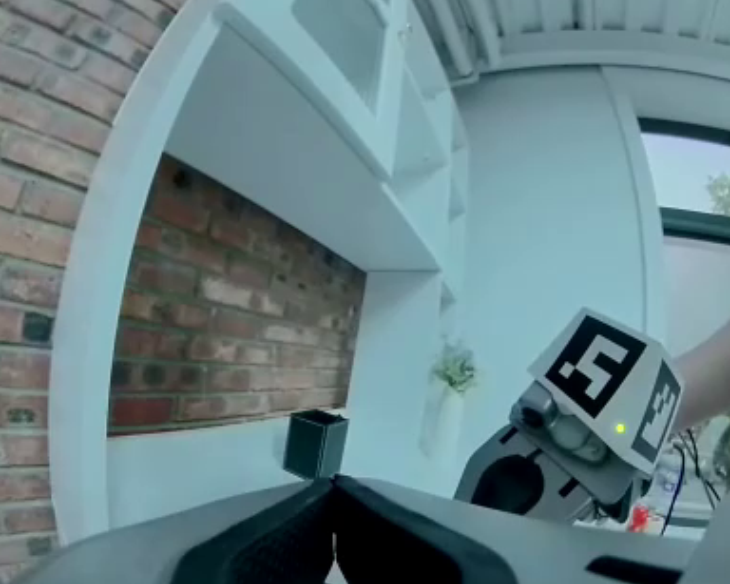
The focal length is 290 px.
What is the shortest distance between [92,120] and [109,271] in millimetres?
387

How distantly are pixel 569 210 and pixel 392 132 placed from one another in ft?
3.770

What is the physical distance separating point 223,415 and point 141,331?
0.811 ft

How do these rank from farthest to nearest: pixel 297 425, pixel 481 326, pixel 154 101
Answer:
pixel 481 326 → pixel 297 425 → pixel 154 101

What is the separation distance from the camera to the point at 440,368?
0.722 meters

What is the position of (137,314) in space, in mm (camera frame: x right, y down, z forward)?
(-358, 26, 372)

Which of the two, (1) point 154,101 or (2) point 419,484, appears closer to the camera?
(1) point 154,101

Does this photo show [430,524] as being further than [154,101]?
No

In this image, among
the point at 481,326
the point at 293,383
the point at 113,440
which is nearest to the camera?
the point at 113,440

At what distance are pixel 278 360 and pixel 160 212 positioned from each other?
0.414 metres

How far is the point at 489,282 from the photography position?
1225mm

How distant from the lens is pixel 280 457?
0.530 meters

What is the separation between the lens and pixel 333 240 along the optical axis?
0.680 metres

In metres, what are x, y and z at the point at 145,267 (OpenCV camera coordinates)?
(-0.348, -0.051, 0.385)

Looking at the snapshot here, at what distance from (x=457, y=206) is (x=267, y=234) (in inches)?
27.84

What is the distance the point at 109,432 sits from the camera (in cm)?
30.9

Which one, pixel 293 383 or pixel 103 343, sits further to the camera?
pixel 293 383

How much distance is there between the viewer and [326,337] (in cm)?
82.5

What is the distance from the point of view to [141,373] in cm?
37.1

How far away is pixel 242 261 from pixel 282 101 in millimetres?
357

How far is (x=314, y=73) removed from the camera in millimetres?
259

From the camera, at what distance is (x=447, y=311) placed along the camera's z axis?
1.003 metres

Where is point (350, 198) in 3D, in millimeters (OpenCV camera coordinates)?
(-22, -158, 482)
